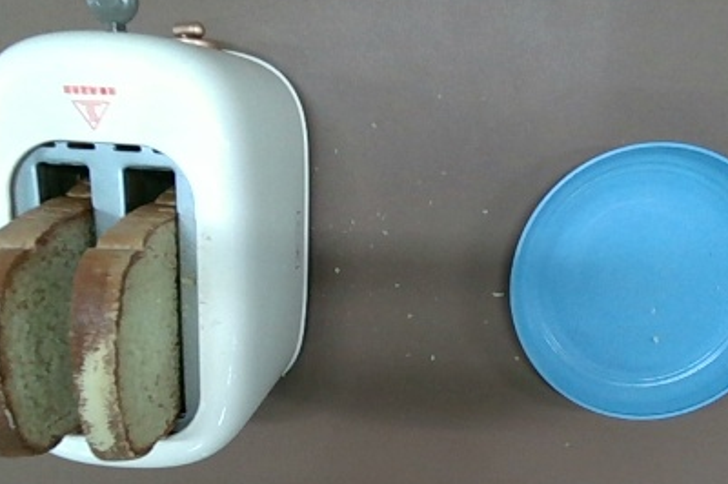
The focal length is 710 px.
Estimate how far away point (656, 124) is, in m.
0.487
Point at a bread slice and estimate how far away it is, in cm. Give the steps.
Position in the image: (124, 333)
Edge pixels: (122, 218), (130, 457)
Size in pixels = sqrt((130 - 122)^2 + (457 - 218)^2) = 239 px
True size ≈ 10.6 cm
Depth = focal length * true size / size in pixels = 710 * 10.6 / 239 = 31.5 cm
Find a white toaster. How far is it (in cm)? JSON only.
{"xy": [131, 113], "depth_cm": 32.6}
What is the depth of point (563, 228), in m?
0.499
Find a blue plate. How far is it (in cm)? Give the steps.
Position in the image: (654, 273)
Edge pixels: (651, 144), (651, 417)
Size in pixels = 417 - 144 = 273 px
True size ≈ 19.8 cm
Depth = focal length * true size / size in pixels = 710 * 19.8 / 273 = 51.5 cm
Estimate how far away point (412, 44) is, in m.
0.472
